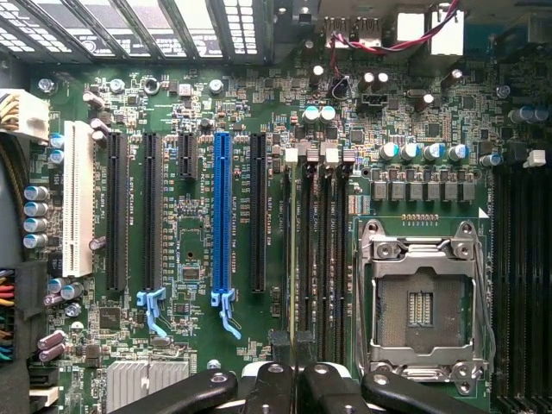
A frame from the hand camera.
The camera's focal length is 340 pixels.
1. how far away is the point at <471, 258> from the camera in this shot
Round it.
Around 8 in.
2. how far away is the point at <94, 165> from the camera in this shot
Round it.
Around 8 in.
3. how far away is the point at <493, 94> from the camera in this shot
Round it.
Around 8 in.
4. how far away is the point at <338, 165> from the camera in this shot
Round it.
Around 8 in.
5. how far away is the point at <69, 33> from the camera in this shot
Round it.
Around 7 in.
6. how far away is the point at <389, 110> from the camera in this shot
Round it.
Around 8 in.
